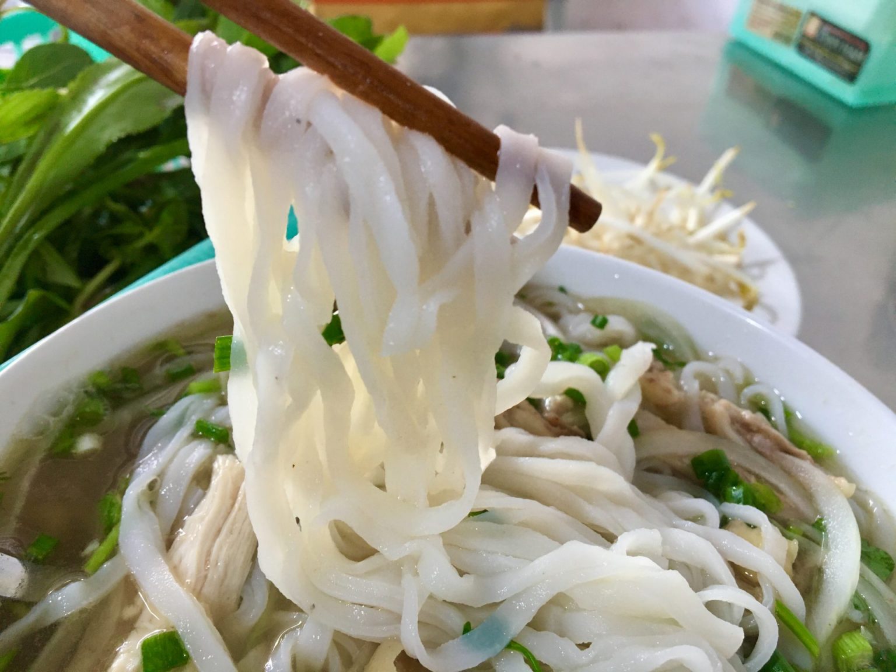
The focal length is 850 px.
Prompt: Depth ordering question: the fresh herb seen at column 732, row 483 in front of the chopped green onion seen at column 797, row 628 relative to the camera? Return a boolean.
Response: false

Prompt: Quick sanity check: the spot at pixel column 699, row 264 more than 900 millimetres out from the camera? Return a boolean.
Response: false

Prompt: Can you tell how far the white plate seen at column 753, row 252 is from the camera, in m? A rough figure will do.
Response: approximately 0.42 metres

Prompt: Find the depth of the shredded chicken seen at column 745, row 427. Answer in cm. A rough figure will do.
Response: approximately 28 centimetres

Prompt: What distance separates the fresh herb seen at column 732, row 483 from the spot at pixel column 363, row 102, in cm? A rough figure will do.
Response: approximately 16 centimetres

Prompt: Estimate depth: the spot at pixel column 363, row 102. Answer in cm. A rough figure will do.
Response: approximately 19 centimetres

